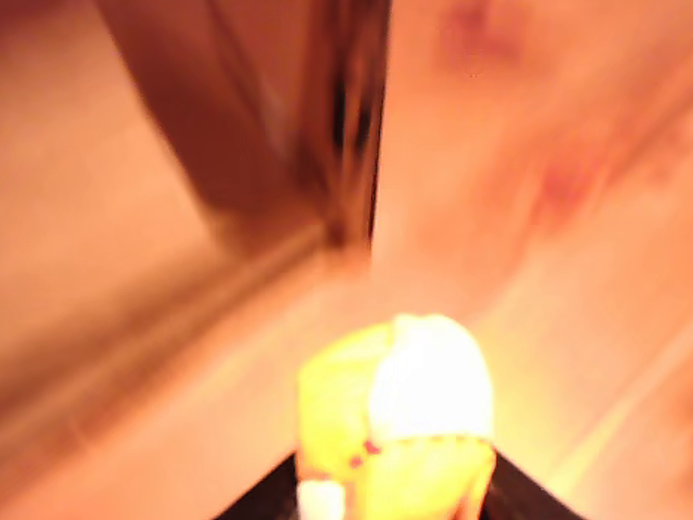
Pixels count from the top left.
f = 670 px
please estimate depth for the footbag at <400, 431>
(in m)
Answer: It's 0.083 m away.
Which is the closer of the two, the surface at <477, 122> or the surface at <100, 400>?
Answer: The surface at <100, 400> is nearer the lens.
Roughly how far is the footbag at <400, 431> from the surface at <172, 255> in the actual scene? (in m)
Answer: Looks like 0.128 m.
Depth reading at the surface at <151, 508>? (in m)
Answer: 0.173 m or so.
